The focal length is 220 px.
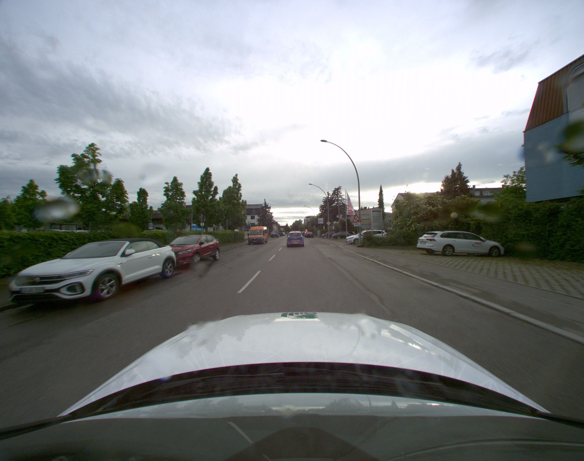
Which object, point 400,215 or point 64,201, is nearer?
point 64,201

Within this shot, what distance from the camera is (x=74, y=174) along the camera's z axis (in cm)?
1002

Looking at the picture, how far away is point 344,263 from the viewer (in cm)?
1041

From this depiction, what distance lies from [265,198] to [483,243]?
218 ft

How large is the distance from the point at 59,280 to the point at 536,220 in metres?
19.1

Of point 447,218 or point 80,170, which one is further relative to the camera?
point 447,218

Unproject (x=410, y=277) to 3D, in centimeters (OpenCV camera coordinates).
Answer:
(373, 154, 709)

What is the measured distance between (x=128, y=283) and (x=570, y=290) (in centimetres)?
1108

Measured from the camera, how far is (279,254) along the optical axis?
14.3 metres

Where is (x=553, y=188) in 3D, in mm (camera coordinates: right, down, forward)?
(15763, -2464, 13356)

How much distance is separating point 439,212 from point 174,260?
19342mm

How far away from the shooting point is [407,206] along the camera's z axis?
23699mm

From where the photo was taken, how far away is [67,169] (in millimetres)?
9805

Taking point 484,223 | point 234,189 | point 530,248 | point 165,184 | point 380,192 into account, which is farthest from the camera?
point 380,192

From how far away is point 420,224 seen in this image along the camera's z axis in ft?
62.0

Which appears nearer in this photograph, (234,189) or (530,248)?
(530,248)

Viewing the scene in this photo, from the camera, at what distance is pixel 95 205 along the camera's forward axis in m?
10.3

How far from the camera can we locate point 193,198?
23312 mm

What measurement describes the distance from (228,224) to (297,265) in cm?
2585

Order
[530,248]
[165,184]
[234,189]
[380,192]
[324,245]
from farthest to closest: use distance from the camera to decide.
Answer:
1. [380,192]
2. [234,189]
3. [324,245]
4. [165,184]
5. [530,248]

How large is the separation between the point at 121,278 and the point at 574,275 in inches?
513

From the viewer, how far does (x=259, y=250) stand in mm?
18849

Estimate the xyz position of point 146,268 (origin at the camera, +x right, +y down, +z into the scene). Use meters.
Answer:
(-4.75, 1.22, 6.94)
